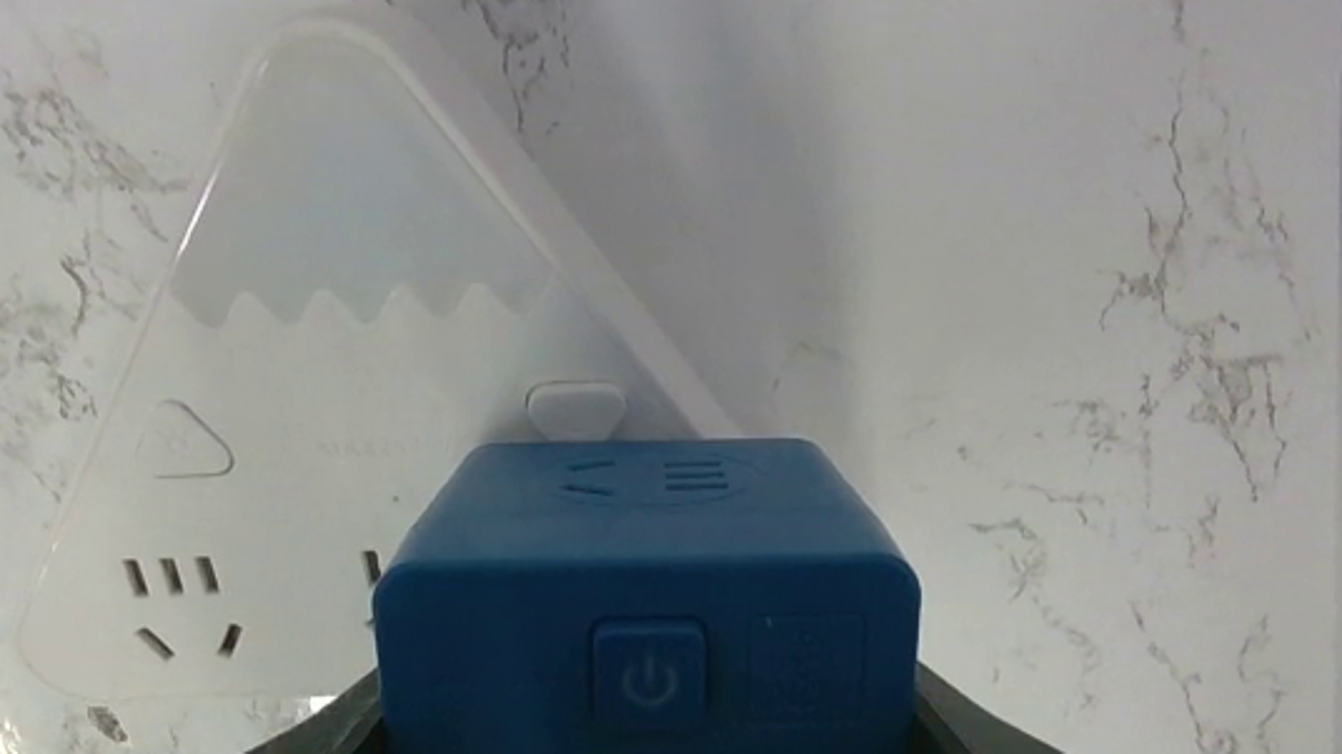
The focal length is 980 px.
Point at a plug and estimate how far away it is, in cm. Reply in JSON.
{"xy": [644, 642], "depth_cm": 10.3}
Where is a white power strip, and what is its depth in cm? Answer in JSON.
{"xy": [381, 304], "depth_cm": 17.2}
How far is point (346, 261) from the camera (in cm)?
17.1
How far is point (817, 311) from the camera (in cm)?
19.5
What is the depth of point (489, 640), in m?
0.105
